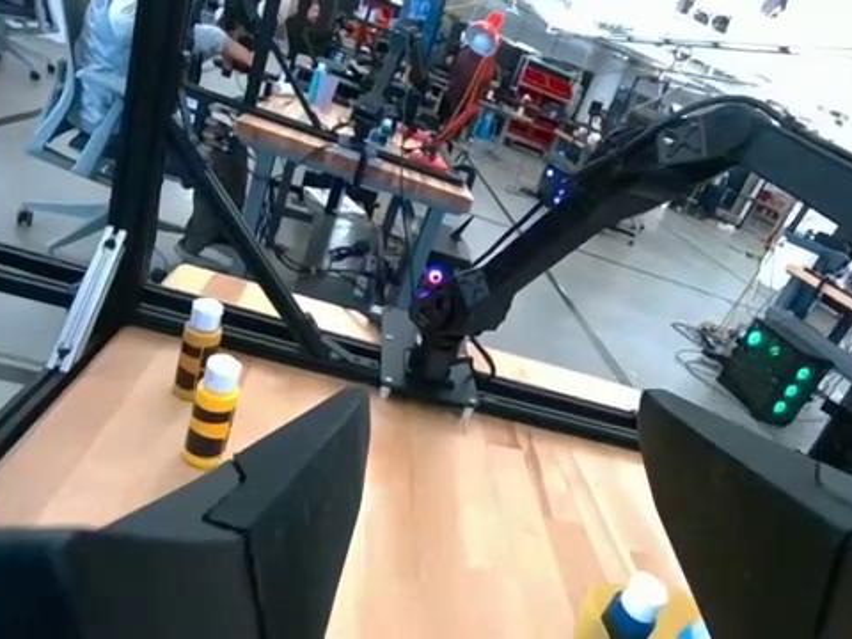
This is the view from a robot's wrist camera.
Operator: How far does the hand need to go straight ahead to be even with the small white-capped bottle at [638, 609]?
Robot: roughly 0.213 m
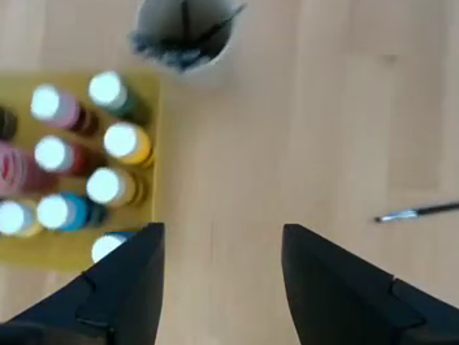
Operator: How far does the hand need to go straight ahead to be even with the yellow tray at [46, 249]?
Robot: roughly 0.292 m
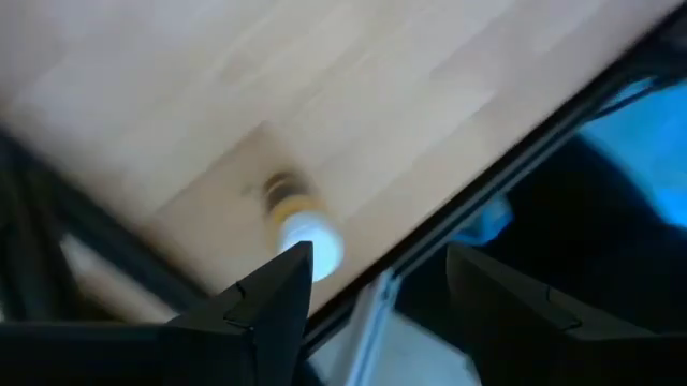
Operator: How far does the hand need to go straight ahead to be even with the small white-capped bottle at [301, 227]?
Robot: roughly 0.047 m
